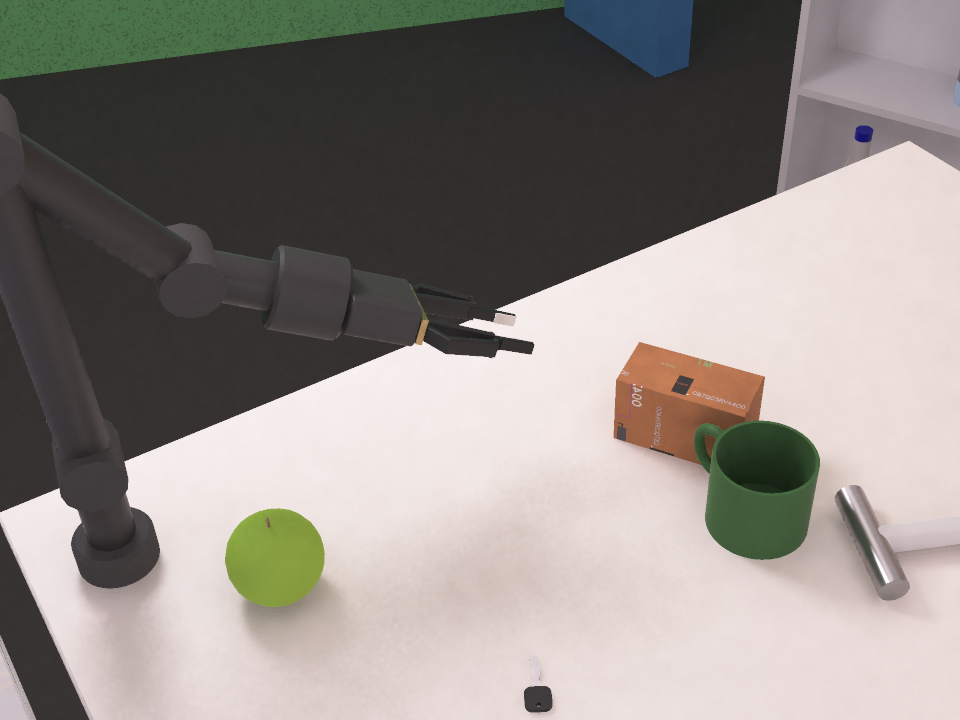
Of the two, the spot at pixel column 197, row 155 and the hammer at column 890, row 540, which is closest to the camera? the hammer at column 890, row 540
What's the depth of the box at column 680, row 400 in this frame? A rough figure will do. 122 centimetres
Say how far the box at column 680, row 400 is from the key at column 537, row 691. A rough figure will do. 30 centimetres
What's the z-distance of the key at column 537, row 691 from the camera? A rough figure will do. 107 centimetres
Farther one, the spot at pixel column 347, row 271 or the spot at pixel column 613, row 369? the spot at pixel column 613, row 369
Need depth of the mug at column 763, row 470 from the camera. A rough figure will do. 122 centimetres
